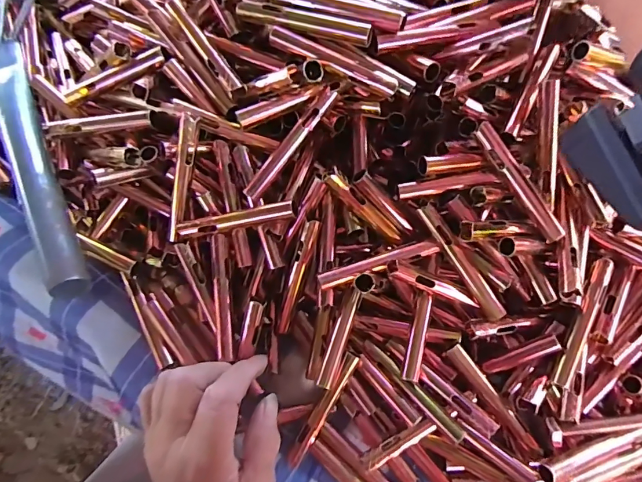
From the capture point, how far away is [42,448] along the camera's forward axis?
75.2 centimetres

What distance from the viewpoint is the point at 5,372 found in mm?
790

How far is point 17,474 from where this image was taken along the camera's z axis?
2.384 feet

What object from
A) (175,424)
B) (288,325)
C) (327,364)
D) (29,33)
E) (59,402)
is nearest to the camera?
(175,424)

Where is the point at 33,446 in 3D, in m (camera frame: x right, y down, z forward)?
(-0.520, 0.373, 0.748)

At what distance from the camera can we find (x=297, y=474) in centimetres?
27.4

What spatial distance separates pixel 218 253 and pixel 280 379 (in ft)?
0.32

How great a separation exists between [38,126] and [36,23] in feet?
0.45

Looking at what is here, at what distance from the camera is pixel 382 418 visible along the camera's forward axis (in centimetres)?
27.4

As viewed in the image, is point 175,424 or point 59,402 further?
point 59,402

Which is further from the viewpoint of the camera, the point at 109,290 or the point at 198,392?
the point at 109,290

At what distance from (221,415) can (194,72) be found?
215mm

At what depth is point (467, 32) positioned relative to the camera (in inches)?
11.10

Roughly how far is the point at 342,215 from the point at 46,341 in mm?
261

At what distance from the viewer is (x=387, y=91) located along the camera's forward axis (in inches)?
10.14

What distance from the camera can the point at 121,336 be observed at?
29.1 centimetres

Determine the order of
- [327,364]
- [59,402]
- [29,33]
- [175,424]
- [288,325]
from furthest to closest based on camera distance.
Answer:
[59,402]
[29,33]
[288,325]
[327,364]
[175,424]

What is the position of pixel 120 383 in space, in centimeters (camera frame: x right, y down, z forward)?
(-14.0, 10.0, 29.1)

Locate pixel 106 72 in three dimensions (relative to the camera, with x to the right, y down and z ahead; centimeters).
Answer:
(-14.6, -11.3, 29.7)

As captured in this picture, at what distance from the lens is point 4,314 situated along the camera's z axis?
0.33 m

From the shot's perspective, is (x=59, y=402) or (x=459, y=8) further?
(x=59, y=402)

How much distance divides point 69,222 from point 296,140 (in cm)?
15.7

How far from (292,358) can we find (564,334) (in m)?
0.18
